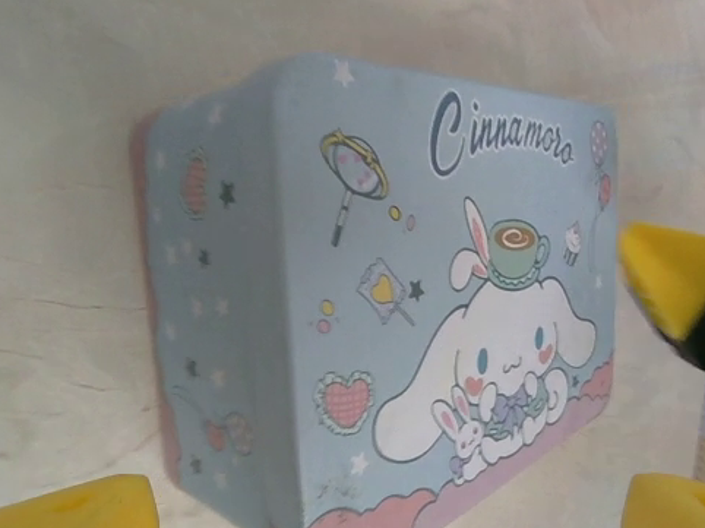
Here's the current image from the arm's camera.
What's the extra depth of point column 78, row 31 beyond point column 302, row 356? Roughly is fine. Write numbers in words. four centimetres
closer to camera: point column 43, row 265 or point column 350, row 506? point column 350, row 506
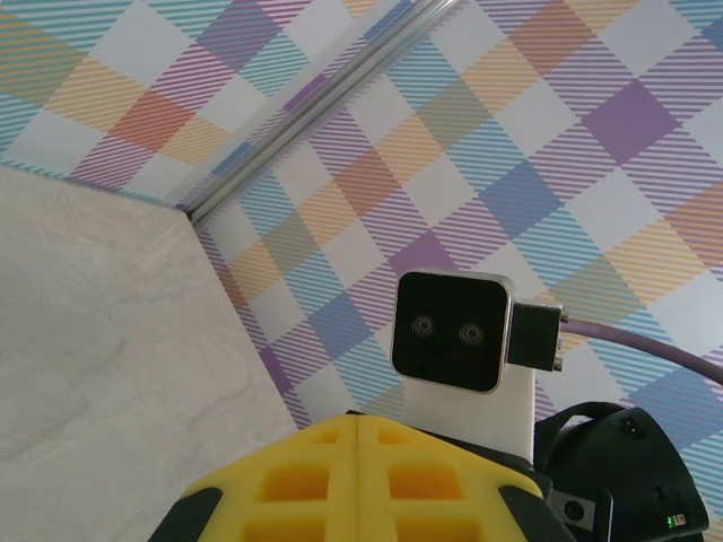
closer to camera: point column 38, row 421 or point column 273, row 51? point column 38, row 421
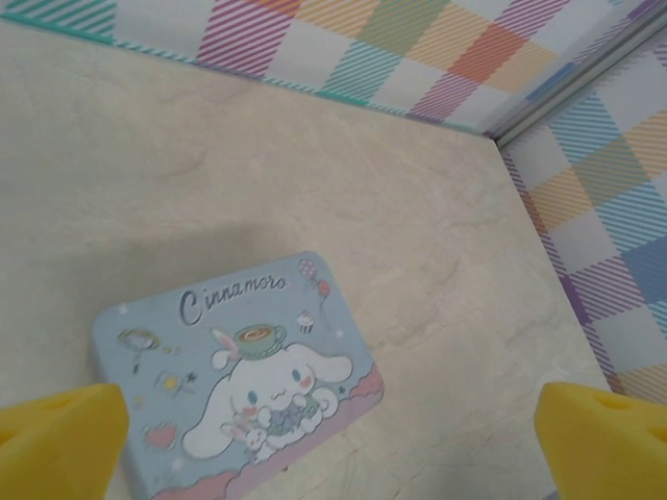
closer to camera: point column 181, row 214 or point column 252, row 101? point column 181, row 214
